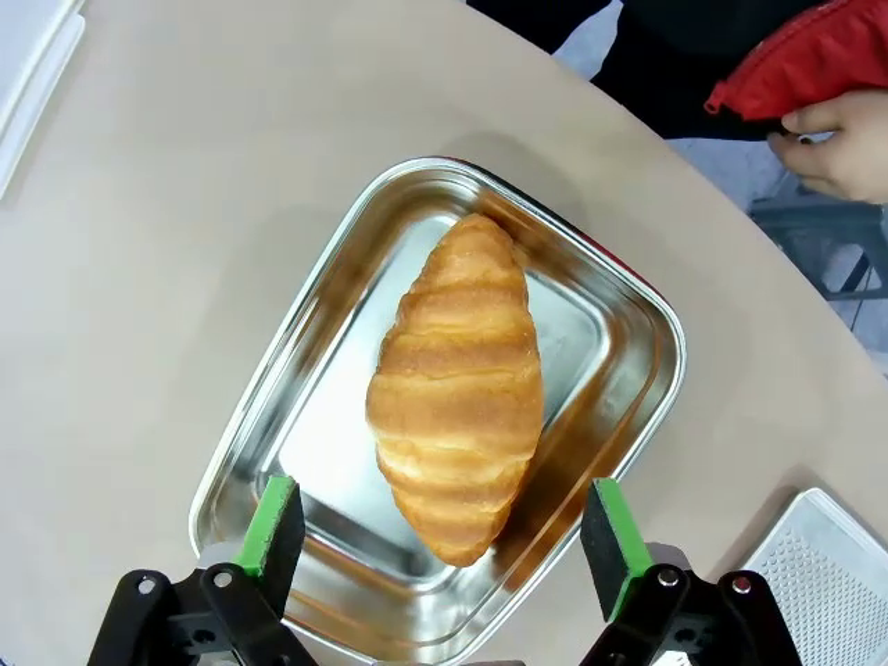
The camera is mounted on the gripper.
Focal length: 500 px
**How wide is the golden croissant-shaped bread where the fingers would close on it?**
6.3 centimetres

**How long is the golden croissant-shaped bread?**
12.4 centimetres

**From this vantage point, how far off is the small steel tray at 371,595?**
21.6 centimetres

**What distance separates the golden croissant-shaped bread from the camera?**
17.2 centimetres

